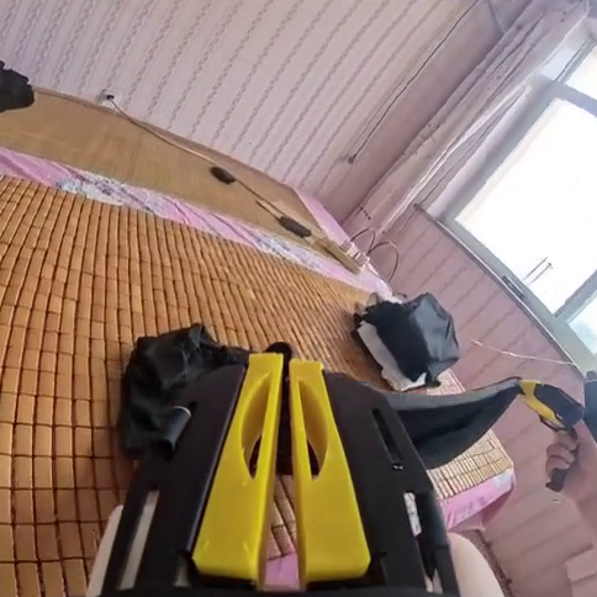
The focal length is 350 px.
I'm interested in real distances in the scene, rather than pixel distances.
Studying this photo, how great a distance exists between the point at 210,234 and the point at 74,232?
1.340ft

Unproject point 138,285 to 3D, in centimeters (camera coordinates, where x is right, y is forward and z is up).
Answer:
(-31.0, 63.9, 3.2)

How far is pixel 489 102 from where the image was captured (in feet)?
5.895

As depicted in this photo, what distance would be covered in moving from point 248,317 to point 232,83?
5.078 ft

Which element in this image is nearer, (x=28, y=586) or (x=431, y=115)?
(x=28, y=586)

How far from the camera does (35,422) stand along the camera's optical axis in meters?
0.324

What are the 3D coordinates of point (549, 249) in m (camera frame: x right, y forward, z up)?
(1.460, 1.740, 0.335)

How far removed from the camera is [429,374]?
0.860m

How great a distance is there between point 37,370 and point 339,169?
2.236 metres

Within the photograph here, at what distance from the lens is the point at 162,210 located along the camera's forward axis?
3.080ft

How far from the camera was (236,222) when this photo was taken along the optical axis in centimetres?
118.2

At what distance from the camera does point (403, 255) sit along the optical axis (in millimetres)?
2282

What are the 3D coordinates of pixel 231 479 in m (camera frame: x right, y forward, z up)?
(-0.015, 0.071, -0.041)

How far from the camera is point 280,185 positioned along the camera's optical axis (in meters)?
2.013

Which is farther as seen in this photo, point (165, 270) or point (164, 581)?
point (165, 270)

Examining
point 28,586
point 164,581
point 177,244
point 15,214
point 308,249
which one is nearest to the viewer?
point 164,581

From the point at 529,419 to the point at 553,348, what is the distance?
1.210 ft

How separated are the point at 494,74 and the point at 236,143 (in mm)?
1675

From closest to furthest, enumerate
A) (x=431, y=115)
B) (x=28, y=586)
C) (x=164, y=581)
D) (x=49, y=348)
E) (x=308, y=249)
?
1. (x=164, y=581)
2. (x=28, y=586)
3. (x=49, y=348)
4. (x=308, y=249)
5. (x=431, y=115)

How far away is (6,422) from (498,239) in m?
2.403

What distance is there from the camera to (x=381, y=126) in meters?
2.151

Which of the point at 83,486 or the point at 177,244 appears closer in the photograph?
the point at 83,486

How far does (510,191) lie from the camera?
2000mm
